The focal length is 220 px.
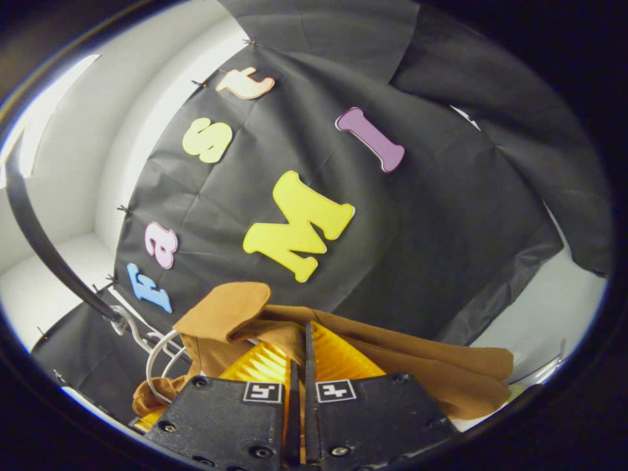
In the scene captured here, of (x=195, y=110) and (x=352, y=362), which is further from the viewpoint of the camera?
(x=195, y=110)

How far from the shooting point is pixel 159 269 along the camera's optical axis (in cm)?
71.9

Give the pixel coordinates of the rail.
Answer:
(42, 242)

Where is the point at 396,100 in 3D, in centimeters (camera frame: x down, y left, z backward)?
(-62.3, -34.7, -63.7)

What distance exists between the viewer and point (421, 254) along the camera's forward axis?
74.1 centimetres

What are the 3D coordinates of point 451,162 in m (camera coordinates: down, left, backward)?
(-0.338, -0.564, -0.674)

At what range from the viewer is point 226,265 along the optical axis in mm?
706

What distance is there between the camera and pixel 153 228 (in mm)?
689

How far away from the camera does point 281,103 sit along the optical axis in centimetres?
65.1

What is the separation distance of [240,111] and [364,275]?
34.22 inches

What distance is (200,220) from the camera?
697 millimetres

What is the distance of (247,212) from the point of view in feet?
2.28

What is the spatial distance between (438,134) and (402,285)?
71.8 cm

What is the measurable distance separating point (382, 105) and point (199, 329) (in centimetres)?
91.1

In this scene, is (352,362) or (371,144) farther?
(371,144)

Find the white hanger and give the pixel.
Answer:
[154,353]

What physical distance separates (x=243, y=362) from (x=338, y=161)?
695 millimetres

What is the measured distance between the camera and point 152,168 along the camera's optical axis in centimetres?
70.2

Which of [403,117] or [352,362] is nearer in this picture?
[352,362]
